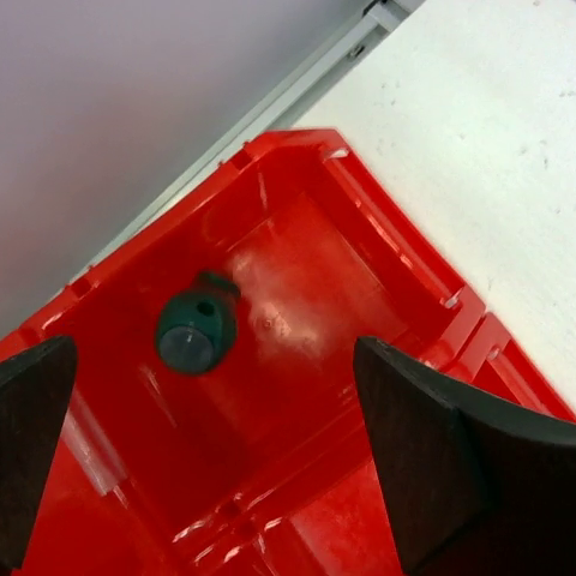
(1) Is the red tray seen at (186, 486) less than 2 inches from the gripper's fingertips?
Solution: No
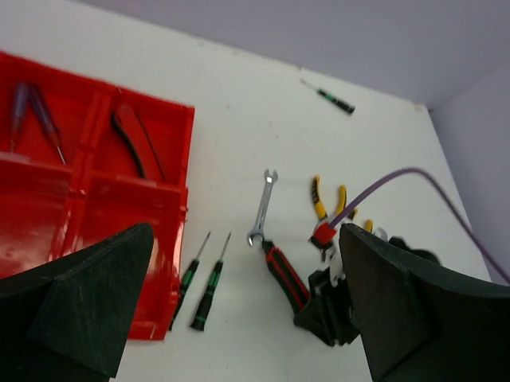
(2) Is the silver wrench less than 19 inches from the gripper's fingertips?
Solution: Yes
